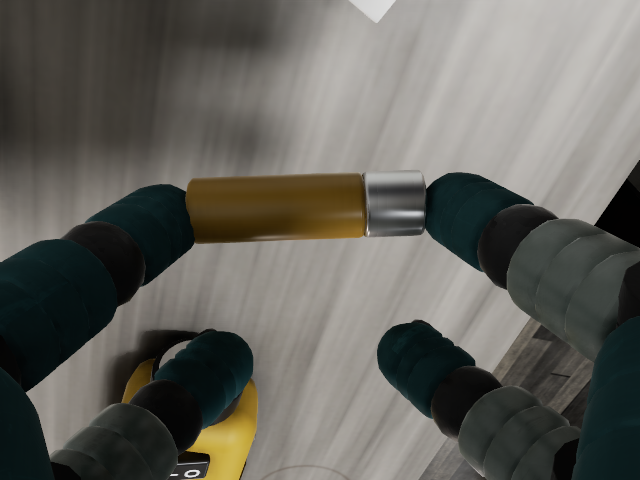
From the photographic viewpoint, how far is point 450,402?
0.370 feet

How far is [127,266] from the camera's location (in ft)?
0.315

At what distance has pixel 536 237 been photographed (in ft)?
0.296

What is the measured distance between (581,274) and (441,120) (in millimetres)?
158

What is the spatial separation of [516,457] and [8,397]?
0.267 ft

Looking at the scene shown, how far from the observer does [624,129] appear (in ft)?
0.774

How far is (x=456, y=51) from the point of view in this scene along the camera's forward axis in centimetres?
21.4

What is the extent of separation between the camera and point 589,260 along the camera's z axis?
0.082 meters

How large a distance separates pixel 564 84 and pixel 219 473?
244 millimetres

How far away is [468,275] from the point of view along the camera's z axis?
28.1 centimetres

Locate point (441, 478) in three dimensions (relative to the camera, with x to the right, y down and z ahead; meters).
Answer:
(0.421, 0.827, 1.946)

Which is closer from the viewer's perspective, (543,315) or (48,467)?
(48,467)

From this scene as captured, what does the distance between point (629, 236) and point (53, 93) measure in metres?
0.768

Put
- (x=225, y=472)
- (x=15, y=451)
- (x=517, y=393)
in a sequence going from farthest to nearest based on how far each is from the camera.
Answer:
(x=225, y=472), (x=517, y=393), (x=15, y=451)

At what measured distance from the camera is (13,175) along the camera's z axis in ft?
0.780

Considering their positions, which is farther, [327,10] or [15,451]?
[327,10]

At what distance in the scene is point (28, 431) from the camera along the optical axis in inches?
2.38

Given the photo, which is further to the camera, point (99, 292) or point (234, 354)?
point (234, 354)

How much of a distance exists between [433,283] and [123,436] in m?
0.203

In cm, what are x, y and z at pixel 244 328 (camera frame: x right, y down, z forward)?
(-4.0, 4.7, 29.6)

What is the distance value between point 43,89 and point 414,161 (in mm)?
151

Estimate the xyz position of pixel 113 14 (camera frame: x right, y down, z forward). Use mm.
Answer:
(-74, -81, 201)

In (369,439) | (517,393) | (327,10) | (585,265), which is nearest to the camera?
(585,265)
